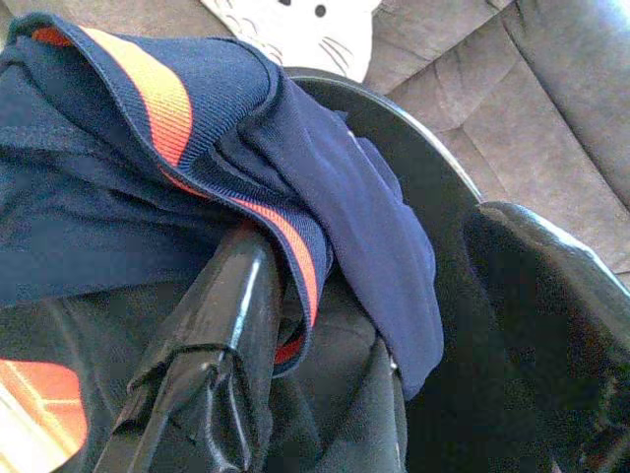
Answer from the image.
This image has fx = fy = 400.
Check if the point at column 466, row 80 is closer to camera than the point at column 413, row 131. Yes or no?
no
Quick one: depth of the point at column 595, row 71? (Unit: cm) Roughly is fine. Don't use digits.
seventy-nine centimetres
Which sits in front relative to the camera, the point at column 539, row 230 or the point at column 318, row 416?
the point at column 539, row 230
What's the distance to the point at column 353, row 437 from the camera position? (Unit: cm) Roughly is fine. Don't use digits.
eleven centimetres
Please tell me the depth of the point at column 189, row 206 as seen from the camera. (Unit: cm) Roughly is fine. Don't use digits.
ten centimetres
